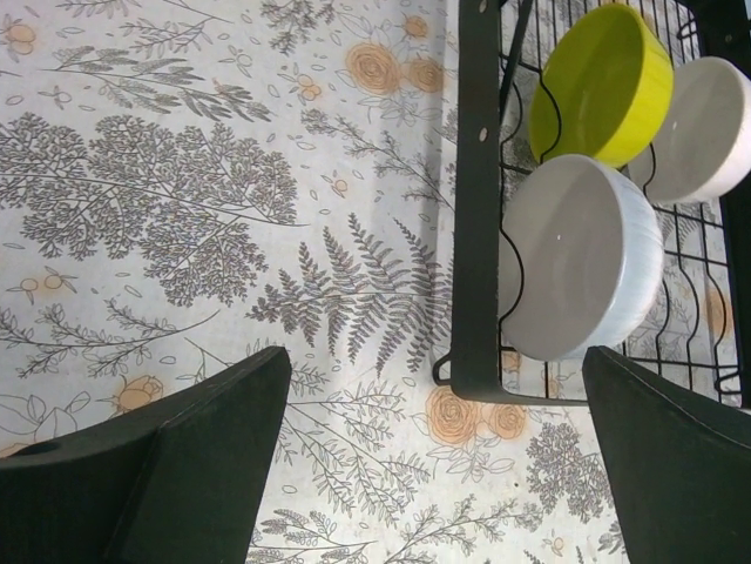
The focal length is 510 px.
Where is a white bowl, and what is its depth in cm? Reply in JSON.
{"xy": [581, 226], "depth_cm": 29.1}
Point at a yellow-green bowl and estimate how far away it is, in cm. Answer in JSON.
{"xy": [608, 69], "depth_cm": 35.2}
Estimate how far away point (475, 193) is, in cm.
30.0
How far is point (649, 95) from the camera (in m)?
0.301
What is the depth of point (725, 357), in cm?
45.2
